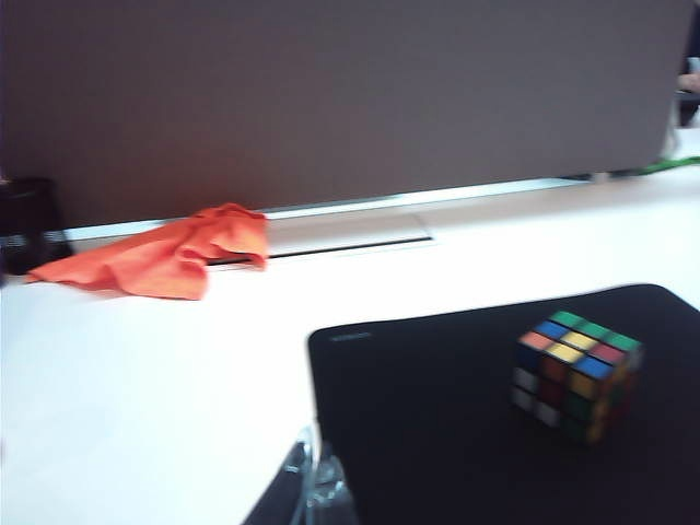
<question>tool tip to the cube at <576, 366>, distance please
Measure in mm.</question>
<answer>262</answer>
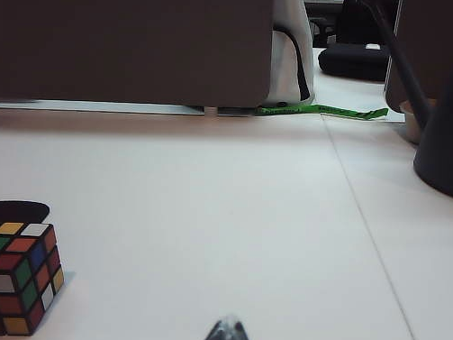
<question>tool tip to the cube at <19, 276>, distance please
Measure in mm.</question>
<answer>241</answer>
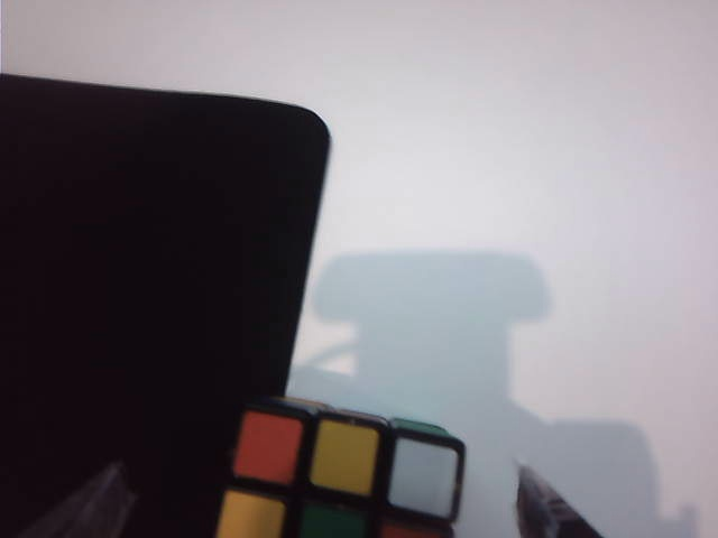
<question>tool tip to the cube at <427, 456>, distance please
Measure in mm.</question>
<answer>41</answer>
